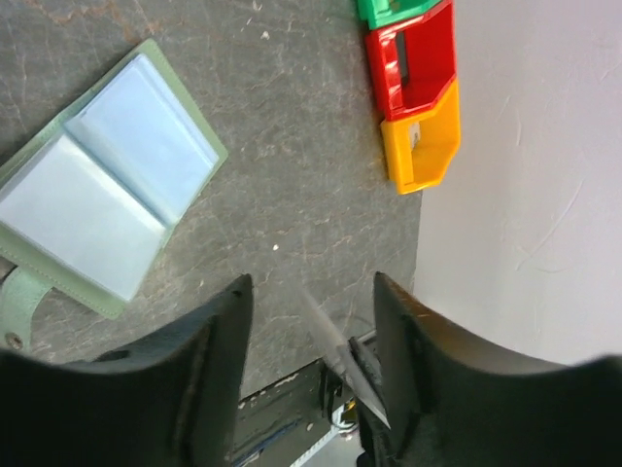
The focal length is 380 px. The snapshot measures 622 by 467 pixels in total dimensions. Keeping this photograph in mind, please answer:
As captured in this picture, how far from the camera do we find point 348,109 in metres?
0.492

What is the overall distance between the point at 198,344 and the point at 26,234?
172mm

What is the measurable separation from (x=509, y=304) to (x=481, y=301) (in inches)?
2.02

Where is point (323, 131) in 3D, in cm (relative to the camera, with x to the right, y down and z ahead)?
(0.7, -12.1, 44.8)

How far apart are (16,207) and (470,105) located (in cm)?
77.6

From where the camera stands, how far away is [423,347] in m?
0.082

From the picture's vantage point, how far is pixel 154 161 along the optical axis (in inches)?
10.12

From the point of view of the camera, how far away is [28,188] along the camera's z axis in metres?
0.197

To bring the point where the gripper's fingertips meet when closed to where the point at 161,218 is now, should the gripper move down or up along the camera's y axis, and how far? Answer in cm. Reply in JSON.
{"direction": "up", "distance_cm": 3.1}

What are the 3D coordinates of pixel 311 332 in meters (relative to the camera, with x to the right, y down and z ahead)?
(-0.007, 0.121, 0.472)

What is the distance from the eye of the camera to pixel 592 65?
0.663 meters

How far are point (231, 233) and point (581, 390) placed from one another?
32.3cm

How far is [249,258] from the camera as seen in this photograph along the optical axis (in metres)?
0.365

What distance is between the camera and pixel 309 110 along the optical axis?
1.381ft

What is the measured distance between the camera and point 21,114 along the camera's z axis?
203 millimetres

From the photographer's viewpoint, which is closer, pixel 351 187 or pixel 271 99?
pixel 271 99

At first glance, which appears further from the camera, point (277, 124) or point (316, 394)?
point (316, 394)

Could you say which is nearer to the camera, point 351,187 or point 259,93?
point 259,93

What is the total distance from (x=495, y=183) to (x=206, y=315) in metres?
0.755

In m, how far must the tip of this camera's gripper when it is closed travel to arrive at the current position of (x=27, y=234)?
0.159

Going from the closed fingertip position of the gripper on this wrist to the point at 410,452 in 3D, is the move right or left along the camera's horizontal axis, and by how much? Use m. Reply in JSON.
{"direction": "right", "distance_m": 0.022}

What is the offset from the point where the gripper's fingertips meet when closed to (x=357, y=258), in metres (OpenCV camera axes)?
(0.061, 0.015, 0.409)

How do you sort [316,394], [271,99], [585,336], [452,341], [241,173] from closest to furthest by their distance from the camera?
[452,341] → [241,173] → [271,99] → [316,394] → [585,336]

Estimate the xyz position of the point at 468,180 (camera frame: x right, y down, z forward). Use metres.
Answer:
(0.307, -0.109, 0.766)

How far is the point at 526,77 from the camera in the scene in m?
0.714

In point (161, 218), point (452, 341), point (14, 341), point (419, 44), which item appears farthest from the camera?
point (419, 44)

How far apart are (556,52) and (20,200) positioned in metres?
0.833
